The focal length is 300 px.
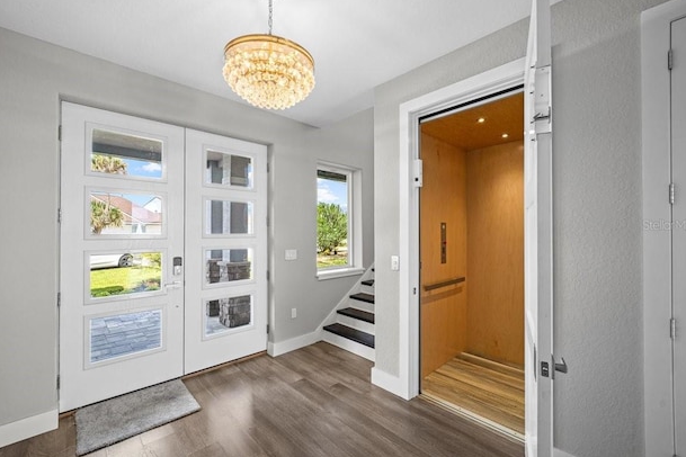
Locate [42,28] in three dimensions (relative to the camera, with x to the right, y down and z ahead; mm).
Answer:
(-1999, -1328, 1957)

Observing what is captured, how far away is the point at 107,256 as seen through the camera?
8.01 ft

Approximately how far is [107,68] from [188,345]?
2474 mm

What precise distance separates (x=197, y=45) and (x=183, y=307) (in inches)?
88.0

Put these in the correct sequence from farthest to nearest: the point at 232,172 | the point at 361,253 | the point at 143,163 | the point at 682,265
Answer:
the point at 361,253 → the point at 232,172 → the point at 143,163 → the point at 682,265

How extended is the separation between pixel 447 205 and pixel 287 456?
8.50 ft

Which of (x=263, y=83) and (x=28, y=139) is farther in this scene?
(x=28, y=139)

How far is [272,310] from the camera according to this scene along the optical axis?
3.43 meters

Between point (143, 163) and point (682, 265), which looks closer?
point (682, 265)

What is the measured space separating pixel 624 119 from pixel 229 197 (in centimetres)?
307

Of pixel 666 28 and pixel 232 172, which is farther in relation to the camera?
pixel 232 172

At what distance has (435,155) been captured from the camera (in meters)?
3.04

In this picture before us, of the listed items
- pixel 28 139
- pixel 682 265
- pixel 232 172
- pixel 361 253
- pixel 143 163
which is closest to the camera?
pixel 682 265

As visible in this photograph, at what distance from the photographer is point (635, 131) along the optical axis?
1.48 metres

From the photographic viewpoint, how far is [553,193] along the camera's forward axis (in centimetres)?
170

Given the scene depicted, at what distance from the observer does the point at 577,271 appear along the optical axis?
1664 mm

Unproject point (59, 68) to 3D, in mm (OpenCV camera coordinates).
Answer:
(-2062, -1165, 2144)

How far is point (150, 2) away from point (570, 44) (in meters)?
2.42

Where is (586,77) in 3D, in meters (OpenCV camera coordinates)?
(1.30, -0.81, 1.62)

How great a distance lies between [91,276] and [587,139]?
137 inches

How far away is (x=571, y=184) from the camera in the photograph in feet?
5.49

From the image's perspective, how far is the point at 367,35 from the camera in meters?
2.06

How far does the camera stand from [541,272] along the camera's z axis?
1.01 m
